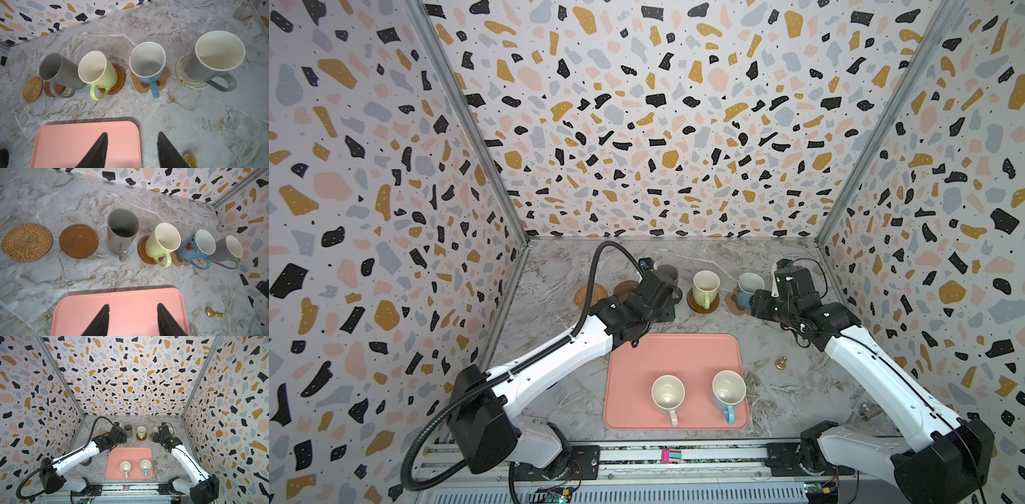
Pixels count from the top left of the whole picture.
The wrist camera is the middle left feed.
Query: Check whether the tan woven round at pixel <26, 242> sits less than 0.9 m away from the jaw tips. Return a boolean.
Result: true
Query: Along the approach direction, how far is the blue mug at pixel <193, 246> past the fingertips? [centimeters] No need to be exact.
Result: 22 cm
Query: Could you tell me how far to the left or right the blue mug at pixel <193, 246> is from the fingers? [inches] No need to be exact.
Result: 8 in right
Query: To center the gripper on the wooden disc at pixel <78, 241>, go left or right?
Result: left
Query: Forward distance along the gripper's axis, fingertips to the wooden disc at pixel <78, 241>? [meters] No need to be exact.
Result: 0.23 m
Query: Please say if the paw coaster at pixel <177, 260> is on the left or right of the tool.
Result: right
